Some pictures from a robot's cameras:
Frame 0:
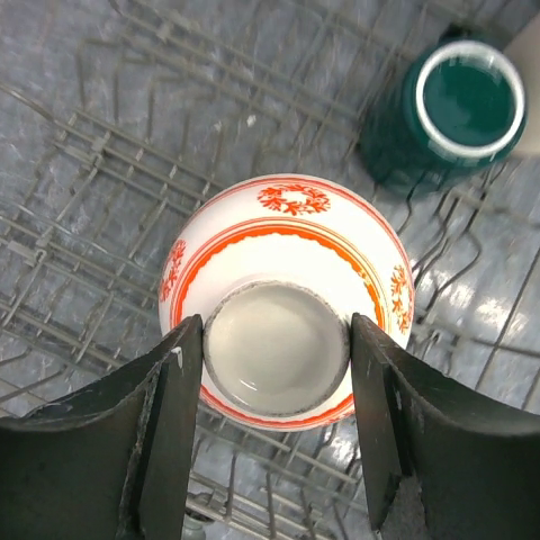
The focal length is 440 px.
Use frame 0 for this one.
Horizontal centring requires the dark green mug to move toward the left.
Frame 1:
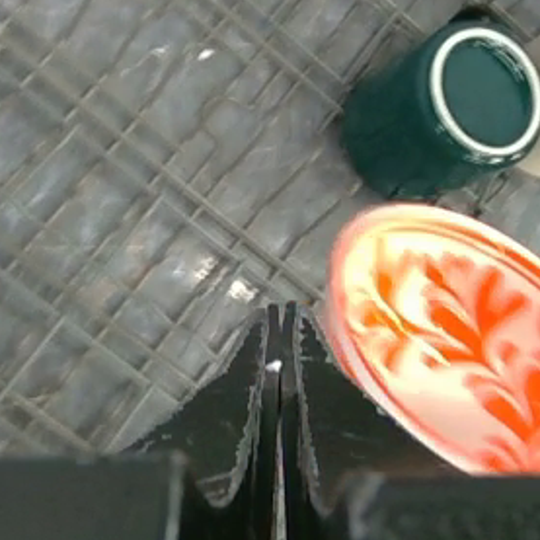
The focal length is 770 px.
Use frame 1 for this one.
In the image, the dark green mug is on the right.
